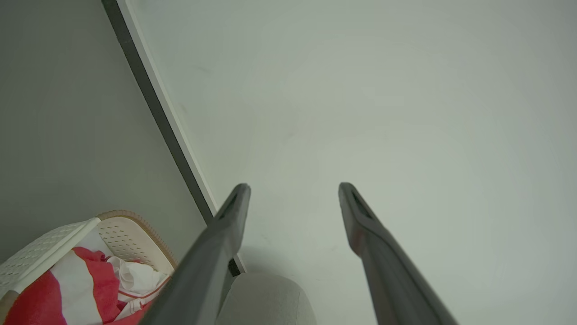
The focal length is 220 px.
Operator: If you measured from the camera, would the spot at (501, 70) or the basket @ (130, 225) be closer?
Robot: basket @ (130, 225)
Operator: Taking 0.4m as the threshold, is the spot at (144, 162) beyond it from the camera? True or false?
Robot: true
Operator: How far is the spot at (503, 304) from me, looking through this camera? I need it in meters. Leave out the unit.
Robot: 0.768
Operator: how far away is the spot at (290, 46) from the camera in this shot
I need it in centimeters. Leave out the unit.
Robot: 50.0
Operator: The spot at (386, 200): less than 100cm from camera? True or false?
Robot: true
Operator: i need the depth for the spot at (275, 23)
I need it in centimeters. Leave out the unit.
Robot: 48.3
